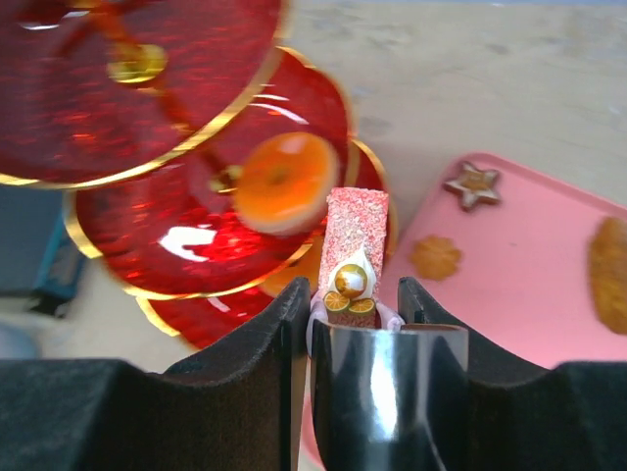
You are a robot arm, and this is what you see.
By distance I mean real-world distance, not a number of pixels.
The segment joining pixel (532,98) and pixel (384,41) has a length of 18 centimeters.
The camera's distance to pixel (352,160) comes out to 26 centimeters.
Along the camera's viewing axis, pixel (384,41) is 48 centimeters out.
